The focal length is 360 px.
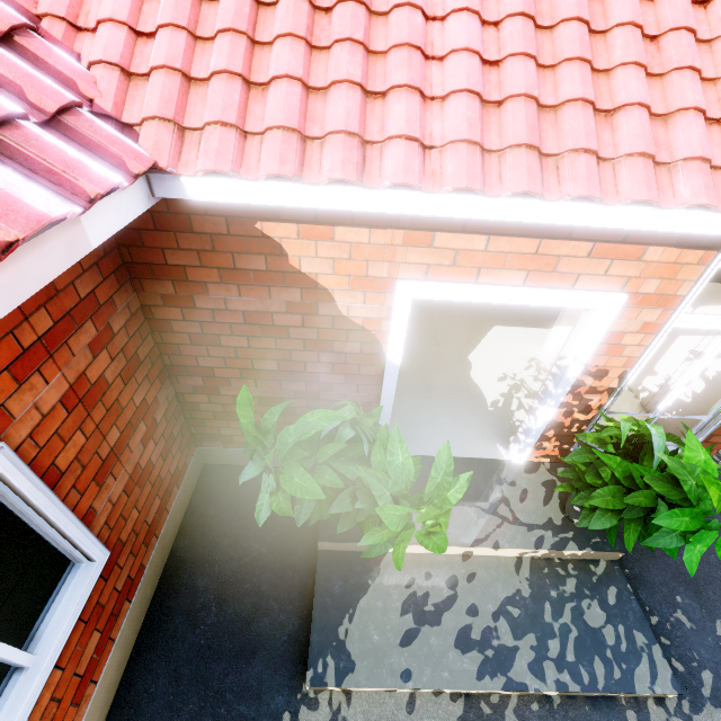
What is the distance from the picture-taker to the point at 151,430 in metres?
3.11

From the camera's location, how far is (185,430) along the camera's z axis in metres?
3.78

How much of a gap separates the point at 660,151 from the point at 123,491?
13.9 feet

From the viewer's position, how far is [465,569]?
3477 millimetres

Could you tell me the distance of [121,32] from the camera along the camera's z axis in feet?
6.63

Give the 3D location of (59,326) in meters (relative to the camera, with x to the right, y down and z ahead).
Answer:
(-1.73, -0.20, 2.06)

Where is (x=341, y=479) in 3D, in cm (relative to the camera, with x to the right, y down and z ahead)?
(-15, 93, 282)

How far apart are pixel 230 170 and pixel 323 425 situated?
5.30ft

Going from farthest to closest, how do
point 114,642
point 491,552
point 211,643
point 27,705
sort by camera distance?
point 491,552 → point 211,643 → point 114,642 → point 27,705

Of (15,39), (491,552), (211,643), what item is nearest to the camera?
(15,39)

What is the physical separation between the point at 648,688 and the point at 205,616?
12.2 feet

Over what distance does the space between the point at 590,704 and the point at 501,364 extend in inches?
149

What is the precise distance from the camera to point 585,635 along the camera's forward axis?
3.13m

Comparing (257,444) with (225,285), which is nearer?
(257,444)

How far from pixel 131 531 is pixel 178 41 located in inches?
133

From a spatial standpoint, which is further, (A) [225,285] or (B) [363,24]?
(A) [225,285]

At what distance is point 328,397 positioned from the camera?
3539mm

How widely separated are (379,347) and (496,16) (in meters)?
2.28

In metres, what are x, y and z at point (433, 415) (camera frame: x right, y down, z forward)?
(0.94, 0.71, 4.67)

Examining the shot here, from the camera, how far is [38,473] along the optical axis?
6.50ft

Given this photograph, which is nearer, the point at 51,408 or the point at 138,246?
the point at 51,408

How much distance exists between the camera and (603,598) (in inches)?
132

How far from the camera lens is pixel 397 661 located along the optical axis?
2.92 meters
